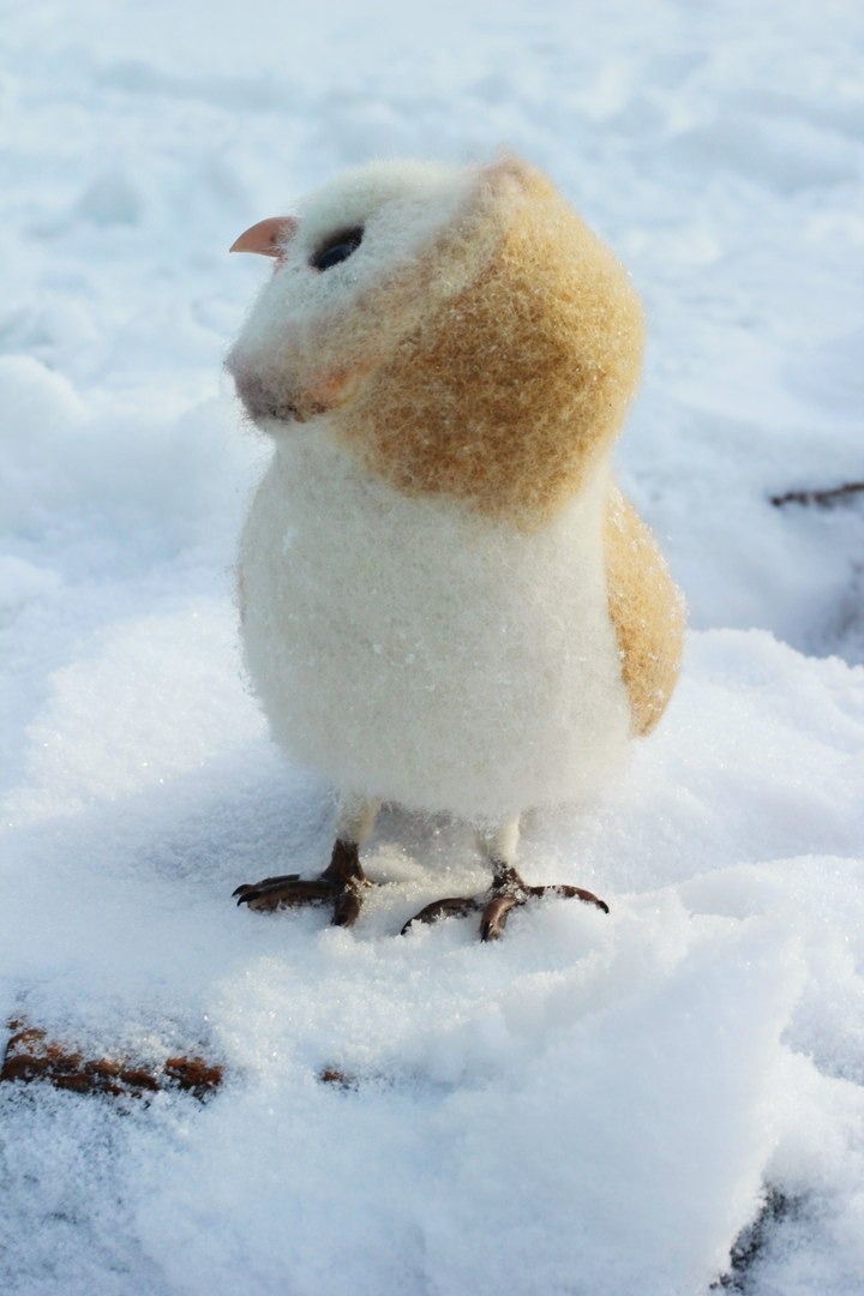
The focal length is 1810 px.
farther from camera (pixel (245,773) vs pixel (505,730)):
Pixel (245,773).
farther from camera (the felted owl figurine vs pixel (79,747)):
Pixel (79,747).
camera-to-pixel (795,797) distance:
35.4 cm.
